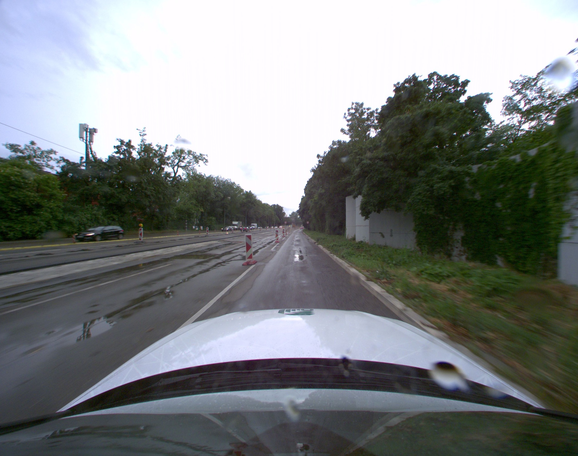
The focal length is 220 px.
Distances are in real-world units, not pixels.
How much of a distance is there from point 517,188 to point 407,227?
5.89 metres

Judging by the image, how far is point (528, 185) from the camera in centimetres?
687

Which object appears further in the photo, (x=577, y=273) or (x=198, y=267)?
(x=198, y=267)

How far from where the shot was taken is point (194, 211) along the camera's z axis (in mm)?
47082

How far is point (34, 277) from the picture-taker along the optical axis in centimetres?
675

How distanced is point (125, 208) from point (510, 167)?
120 ft

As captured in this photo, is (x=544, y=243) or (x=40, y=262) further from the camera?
(x=40, y=262)

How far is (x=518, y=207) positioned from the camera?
7.67 m

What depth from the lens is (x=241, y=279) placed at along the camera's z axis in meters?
6.52

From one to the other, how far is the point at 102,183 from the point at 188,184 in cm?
1869

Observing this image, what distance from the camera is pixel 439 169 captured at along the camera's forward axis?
29.0 ft

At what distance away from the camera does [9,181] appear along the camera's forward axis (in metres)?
17.8

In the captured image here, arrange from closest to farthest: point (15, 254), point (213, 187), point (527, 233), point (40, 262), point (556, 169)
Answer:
point (556, 169), point (527, 233), point (40, 262), point (15, 254), point (213, 187)

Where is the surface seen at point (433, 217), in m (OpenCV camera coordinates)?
(6.54, -0.40, 10.05)

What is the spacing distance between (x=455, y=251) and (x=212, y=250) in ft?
44.9

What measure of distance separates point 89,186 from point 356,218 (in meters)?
29.9

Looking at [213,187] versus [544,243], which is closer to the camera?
[544,243]

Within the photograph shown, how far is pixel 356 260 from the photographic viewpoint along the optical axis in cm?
834

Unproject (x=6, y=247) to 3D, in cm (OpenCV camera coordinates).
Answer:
(-1908, 133, 1439)

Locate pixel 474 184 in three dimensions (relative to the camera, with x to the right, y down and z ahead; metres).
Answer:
(7.72, -1.76, 9.18)

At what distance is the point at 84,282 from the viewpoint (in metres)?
6.11

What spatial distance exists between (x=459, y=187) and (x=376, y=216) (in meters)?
6.43

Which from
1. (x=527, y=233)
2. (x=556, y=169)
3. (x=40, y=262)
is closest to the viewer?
(x=556, y=169)
